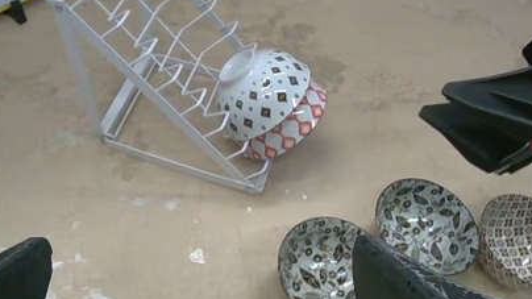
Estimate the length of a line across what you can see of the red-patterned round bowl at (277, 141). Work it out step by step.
Actual span ≈ 10.9 cm
Edge pixels: (255, 160), (326, 92)
Apparent span = √((326 − 255)² + (160 − 92)²) = 98 px
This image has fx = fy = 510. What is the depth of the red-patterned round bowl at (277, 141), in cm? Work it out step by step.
Distance from the camera = focal length × actual span ÷ apparent span = 510 × 10.9 ÷ 98 = 56.7 cm
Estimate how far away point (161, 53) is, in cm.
71.7
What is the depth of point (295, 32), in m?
0.79
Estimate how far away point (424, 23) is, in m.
0.85
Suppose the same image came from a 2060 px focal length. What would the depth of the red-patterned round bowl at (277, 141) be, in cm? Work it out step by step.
Distance from the camera = focal length × actual span ÷ apparent span = 2060 × 10.9 ÷ 98 = 229.1 cm
